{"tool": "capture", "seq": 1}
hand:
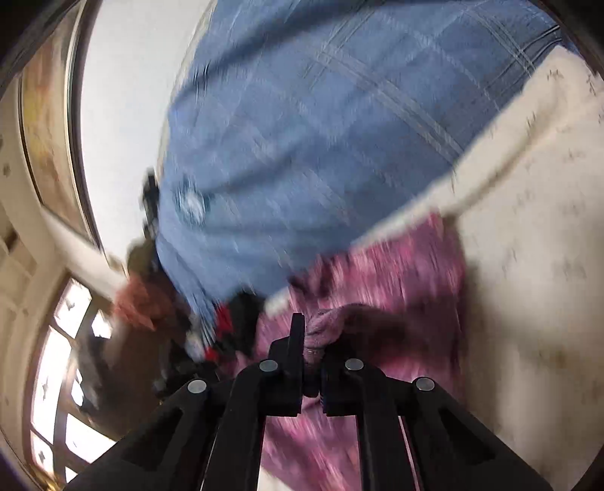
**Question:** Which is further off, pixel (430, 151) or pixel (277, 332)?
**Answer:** Pixel (277, 332)

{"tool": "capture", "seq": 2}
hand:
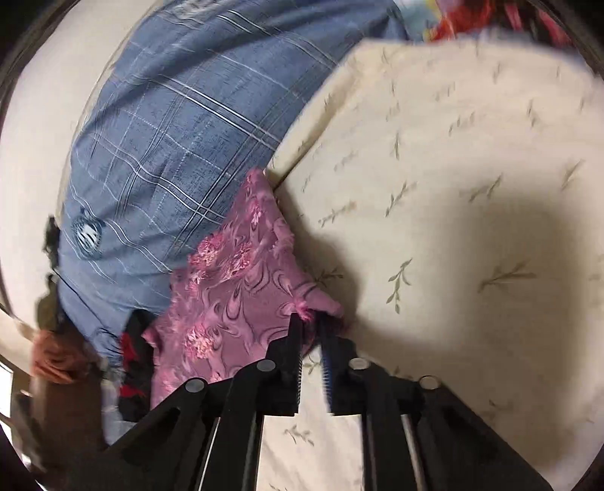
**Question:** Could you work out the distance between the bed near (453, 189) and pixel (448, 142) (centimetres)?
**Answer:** About 4.2 cm

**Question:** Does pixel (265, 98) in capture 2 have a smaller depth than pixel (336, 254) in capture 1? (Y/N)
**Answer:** Y

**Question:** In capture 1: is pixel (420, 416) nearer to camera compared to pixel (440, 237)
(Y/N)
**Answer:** Y

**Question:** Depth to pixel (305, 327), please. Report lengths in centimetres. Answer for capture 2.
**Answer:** About 12.0 cm

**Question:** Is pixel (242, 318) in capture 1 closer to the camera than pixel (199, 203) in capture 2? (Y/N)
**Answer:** N

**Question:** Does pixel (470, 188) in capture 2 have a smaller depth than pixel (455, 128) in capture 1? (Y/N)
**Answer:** Y

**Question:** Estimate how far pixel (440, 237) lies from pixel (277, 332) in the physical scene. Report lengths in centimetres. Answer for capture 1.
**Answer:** About 33.7 cm

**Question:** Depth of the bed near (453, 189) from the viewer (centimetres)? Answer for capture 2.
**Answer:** About 11.0 cm

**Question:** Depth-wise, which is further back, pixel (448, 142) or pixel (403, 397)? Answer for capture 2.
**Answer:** Pixel (448, 142)

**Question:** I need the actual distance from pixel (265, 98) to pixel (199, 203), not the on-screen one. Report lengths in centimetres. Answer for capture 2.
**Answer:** About 18.7 cm

